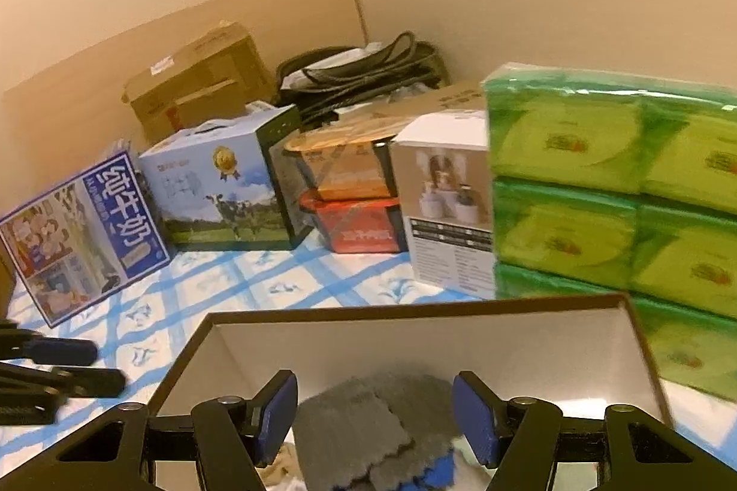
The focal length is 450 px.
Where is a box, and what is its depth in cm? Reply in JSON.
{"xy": [441, 160], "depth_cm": 43.6}
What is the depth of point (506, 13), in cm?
96.9
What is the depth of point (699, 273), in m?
0.282
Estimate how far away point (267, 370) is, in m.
0.403
